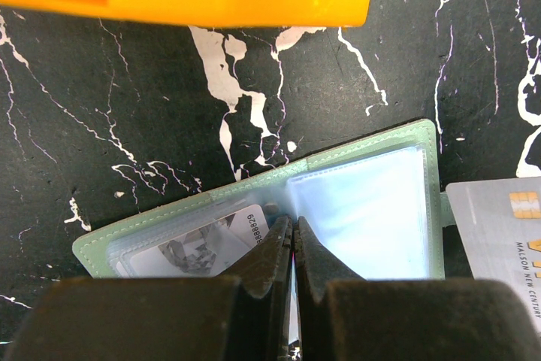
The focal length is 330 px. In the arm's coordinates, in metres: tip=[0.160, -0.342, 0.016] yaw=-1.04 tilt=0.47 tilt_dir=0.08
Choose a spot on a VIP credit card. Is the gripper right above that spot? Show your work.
VIP credit card: pixel (540, 223)
Going straight down, the gripper lands at: (290, 219)
Offset right in the image ≈ 0.079 m
Offset up in the image ≈ 0.018 m
Image right, in the arm's axes = (cos(yaw), sin(yaw)) = (cos(-1.04), sin(-1.04)) = (0.506, -0.862)
Image up, in the arm's axes = (-sin(yaw), cos(yaw)) = (0.862, 0.506)
Move = offset right × image right + offset up × image up = 0.079 × (0.506, -0.862) + 0.018 × (0.862, 0.506) = (0.055, -0.059) m
Target = tip + move = (0.160, -0.342) + (0.055, -0.059) = (0.215, -0.401) m
Length of the move = √(0.055² + (-0.059)²) = 0.081 m
Lined up (within 0.02 m)? 0.081 ≥ 0.02, so no
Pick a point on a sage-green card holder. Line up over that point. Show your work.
Sage-green card holder: pixel (370, 178)
Going straight down, the gripper lands at: (290, 219)
Offset right in the image ≈ 0.034 m
Offset up in the image ≈ 0.019 m
Image right, in the arm's axes = (cos(yaw), sin(yaw)) = (cos(-1.04), sin(-1.04)) = (0.506, -0.862)
Image up, in the arm's axes = (-sin(yaw), cos(yaw)) = (0.862, 0.506)
Move = offset right × image right + offset up × image up = 0.034 × (0.506, -0.862) + 0.019 × (0.862, 0.506) = (0.034, -0.020) m
Target = tip + move = (0.160, -0.342) + (0.034, -0.020) = (0.194, -0.362) m
Length of the move = √(0.034² + (-0.020)²) = 0.039 m
Lined up to begin with (within 0.02 m)? 0.039 ≥ 0.02, so no
